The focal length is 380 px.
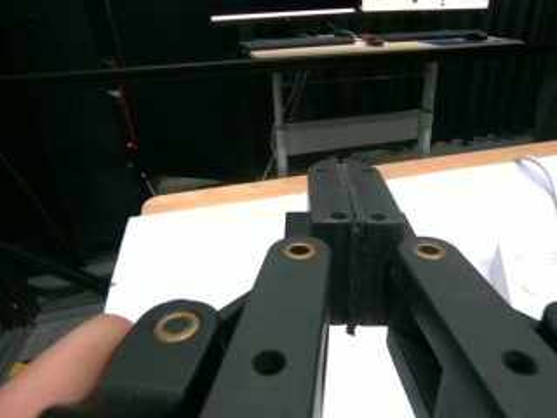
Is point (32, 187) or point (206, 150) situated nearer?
point (32, 187)

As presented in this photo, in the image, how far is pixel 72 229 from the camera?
1.485m

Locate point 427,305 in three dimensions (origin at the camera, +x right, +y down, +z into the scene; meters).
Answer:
(0.026, 0.017, 0.063)

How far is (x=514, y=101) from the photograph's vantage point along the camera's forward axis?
2.235m

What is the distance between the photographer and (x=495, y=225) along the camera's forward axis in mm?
379

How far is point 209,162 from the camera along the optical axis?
213.1 centimetres

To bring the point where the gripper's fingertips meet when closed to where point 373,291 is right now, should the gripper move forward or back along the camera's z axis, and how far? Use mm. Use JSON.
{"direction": "back", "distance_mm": 20}

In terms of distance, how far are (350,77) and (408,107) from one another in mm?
396

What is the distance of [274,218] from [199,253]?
0.097 m

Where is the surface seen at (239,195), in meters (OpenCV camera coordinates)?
(-0.054, -0.018, 0.543)

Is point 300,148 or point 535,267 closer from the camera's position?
point 535,267

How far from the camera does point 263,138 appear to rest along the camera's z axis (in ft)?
6.745

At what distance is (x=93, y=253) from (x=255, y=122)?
98.9 cm

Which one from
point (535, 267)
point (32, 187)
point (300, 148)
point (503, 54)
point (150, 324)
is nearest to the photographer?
point (150, 324)

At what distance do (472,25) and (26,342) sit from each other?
2408 mm

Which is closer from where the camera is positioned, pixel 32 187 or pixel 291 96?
pixel 32 187

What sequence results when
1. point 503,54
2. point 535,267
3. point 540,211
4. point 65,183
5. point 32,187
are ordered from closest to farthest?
1. point 535,267
2. point 540,211
3. point 503,54
4. point 32,187
5. point 65,183

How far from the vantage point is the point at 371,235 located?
0.086m

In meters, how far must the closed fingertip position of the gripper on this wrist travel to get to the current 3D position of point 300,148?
1.849

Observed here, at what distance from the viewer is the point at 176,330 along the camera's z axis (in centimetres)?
6.3

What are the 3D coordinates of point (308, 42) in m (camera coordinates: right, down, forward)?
(0.124, -0.660, 1.493)

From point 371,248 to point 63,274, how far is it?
1.367 meters

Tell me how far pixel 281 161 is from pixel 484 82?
140.1cm

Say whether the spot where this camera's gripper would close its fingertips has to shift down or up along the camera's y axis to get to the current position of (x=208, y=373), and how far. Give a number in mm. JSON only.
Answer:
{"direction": "down", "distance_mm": 23}

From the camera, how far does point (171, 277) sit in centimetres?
35.2

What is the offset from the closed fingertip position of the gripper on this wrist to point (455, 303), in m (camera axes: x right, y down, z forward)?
(0.009, 0.014, -0.050)

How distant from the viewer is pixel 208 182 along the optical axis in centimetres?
219.1
